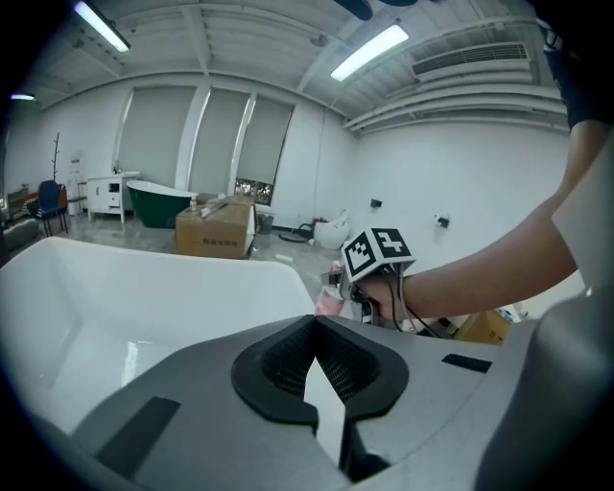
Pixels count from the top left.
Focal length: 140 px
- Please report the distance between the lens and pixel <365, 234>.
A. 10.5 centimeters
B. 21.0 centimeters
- B
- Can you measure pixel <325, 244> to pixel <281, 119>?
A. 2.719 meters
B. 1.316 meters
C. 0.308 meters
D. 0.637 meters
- A
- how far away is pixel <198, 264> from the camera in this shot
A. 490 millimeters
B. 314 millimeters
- A
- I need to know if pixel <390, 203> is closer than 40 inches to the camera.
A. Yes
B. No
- B
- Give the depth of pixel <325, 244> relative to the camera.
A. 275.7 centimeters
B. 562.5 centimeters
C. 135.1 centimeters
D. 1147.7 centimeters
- A
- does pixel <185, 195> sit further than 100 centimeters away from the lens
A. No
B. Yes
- B
